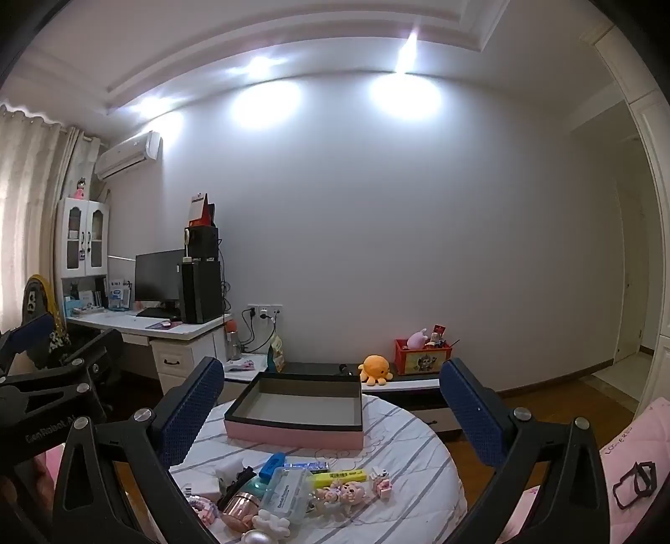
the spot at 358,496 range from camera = 0.28 metres.
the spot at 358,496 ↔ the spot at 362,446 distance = 0.14 metres.
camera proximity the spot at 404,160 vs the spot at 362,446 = The spot at 362,446.
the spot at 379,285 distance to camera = 1.59 metres.
